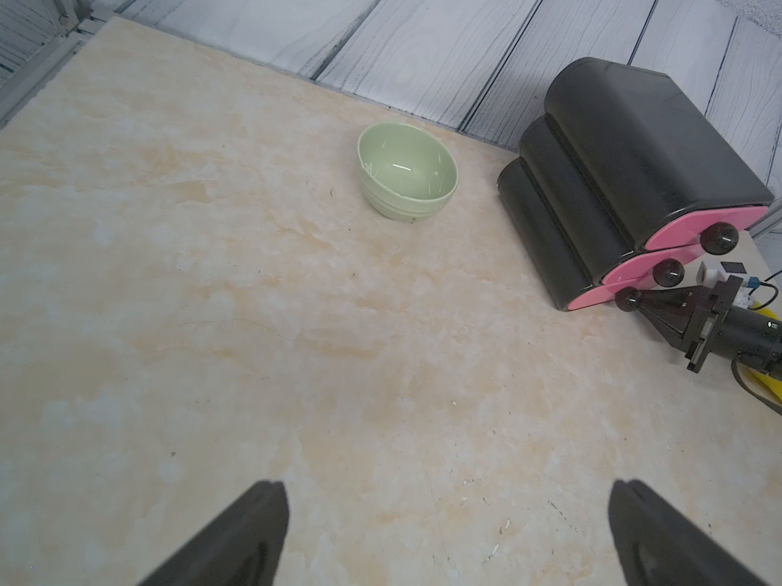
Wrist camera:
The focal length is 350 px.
Where does the pale green bowl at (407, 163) sit, left or right, with respect to the gripper?

Looks like left.

Depth of the pale green bowl from the viewer?

I'd estimate 16.2 inches.

